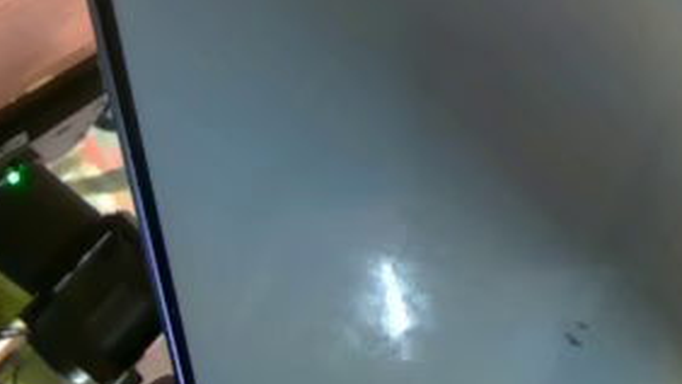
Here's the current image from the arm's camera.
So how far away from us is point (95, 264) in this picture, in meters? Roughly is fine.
0.47 m
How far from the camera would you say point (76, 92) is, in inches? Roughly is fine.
22 in
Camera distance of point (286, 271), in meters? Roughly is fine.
0.08 m
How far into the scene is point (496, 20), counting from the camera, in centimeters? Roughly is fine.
7 cm
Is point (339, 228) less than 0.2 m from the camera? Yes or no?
yes
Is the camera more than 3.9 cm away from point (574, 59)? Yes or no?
yes
